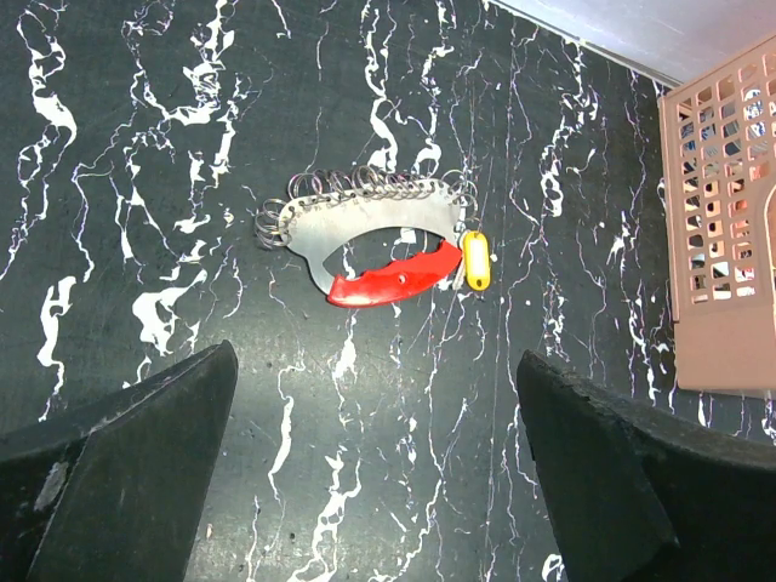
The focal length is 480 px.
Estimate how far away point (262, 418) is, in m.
0.303
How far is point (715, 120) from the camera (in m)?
0.462
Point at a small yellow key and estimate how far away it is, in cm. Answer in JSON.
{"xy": [475, 243], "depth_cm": 38.6}
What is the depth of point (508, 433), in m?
0.371
